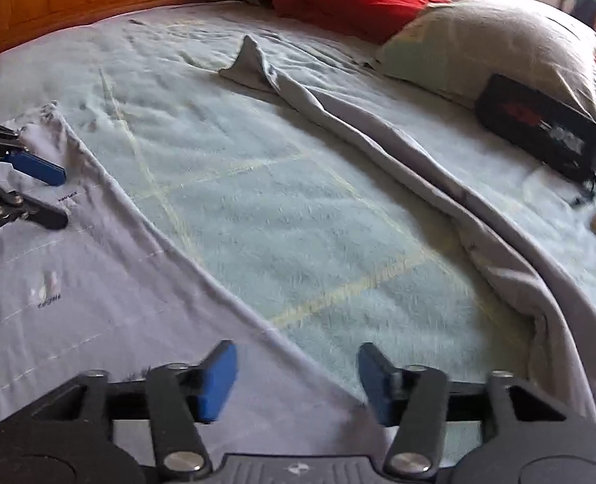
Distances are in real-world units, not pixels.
Next, the distance between the spot at pixel (545, 257) and the spot at pixel (32, 132). Use a full sentence.
=> Going straight from the spot at pixel (545, 257) to the spot at pixel (32, 132) covers 54.0 centimeters.
Please report the distance between the lens and the spot at pixel (284, 304). Use a full sentence.
=> In camera coordinates, the spot at pixel (284, 304) has a depth of 23.7 centimeters.
Tell me the distance from the viewpoint to the spot at pixel (406, 316). Use a full sentence.
=> Relative to the camera, the spot at pixel (406, 316) sits at a depth of 23.8 centimeters.
Estimate depth: the spot at pixel (80, 130). Use a full sentence.
=> Looking through the camera, the spot at pixel (80, 130) is about 37.8 centimeters away.
Work out how far the spot at pixel (315, 139) is from the camera's viewpoint. Use a full sentence.
=> Looking through the camera, the spot at pixel (315, 139) is about 39.7 centimeters away.
Which has the larger distance to the camera, the spot at pixel (545, 257) or the spot at pixel (30, 149)? Use a full sentence.
=> Comparing the spot at pixel (545, 257) with the spot at pixel (30, 149), the object at greater depth is the spot at pixel (30, 149).
Checking: how far is the spot at pixel (32, 132) from my camera right now? Use a full sentence.
=> The spot at pixel (32, 132) lies at roughly 36.9 centimeters from the camera.
